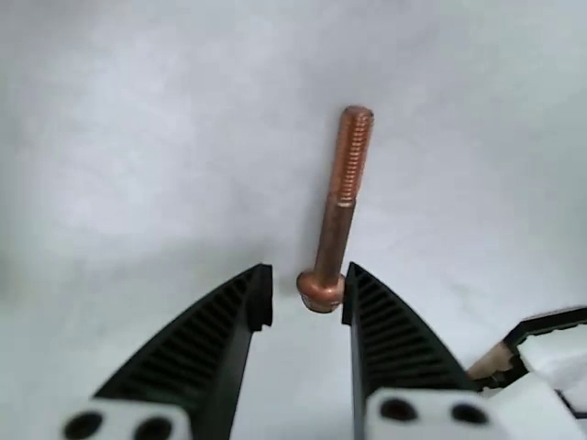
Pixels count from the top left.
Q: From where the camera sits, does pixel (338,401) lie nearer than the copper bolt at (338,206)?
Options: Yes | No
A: No
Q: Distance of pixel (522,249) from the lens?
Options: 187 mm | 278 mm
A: 187 mm
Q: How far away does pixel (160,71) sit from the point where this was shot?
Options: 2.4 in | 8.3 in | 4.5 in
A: 4.5 in
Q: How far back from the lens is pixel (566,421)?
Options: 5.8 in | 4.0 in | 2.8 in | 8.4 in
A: 8.4 in
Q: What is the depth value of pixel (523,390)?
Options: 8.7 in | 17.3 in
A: 8.7 in
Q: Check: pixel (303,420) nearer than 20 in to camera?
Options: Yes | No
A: Yes
